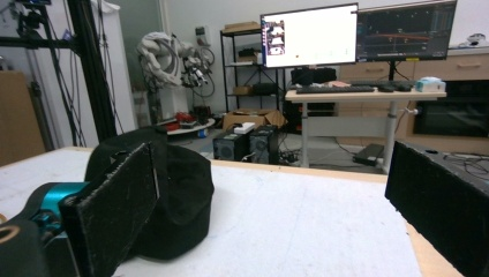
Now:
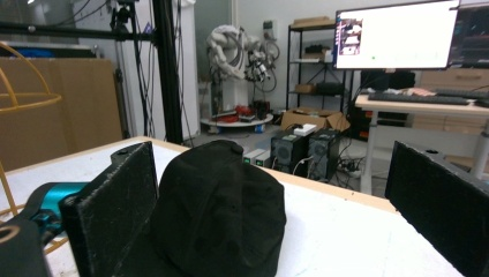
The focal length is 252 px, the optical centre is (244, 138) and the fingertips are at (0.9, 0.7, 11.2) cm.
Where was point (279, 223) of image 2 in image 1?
[207, 191]
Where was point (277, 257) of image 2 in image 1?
[208, 220]
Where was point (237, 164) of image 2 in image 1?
[161, 142]
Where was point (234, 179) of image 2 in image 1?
[158, 153]
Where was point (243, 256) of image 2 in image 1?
[171, 217]
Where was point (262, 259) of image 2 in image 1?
[190, 219]
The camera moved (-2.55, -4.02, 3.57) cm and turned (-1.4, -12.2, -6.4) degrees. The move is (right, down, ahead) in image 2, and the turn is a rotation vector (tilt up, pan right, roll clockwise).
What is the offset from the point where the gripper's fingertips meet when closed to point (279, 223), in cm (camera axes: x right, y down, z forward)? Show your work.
Match in image 1: (207, 191)
Lens distortion: small
Without the rotation = (207, 191) rotated by (1.4, 12.2, 6.4) degrees = (256, 183)
Parallax in y = 183 - 223 = -40 px
Pixels from centre = 183 - 138 = 45 px
Depth = (focal length * move down - pixels from centre * move ahead) / parallax = (252 * (-4.02) - 45 * 3.57) / (-40) = (-1013.04 - 160.65) / (-40) = -1173.69 / (-40) = 29.3 cm
Right of the camera = (x - centre x) * depth / focal length = (279 - 244) * 29.3 / 252 = 4.1 cm
Down from the camera = (y - centre y) * depth / focal length = (223 - 138) * 29.3 / 252 = 9.9 cm
From the fingertips = (right, down, depth) - fingertips = (4.1, 9.9, 29.3) - (0.9, 0.7, 11.2) = (3.2, 9.2, 18.1) cm
Between the fingers? no
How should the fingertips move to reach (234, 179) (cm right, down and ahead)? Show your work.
Match in image 1: (158, 153)
Lens distortion: small
Without the rotation = (158, 153) rotated by (1.4, 12.2, 6.4) degrees = (214, 140)
Parallax in y = 140 - 179 = -39 px
Pixels from centre = 140 - 138 = 2 px
Depth = (focal length * move down - pixels from centre * move ahead) / parallax = (252 * (-4.02) - 2 * 3.57) / (-39) = (-1013.04 - 7.14) / (-39) = -1020.18 / (-39) = 26.2 cm
Right of the camera = (x - centre x) * depth / focal length = (234 - 244) * 26.2 / 252 = -1.0 cm
Down from the camera = (y - centre y) * depth / focal length = (179 - 138) * 26.2 / 252 = 4.3 cm
From the fingertips = (right, down, depth) - fingertips = (-1.0, 4.3, 26.2) - (0.9, 0.7, 11.2) = (-1.9, 3.6, 15.0) cm
Between the fingers? no
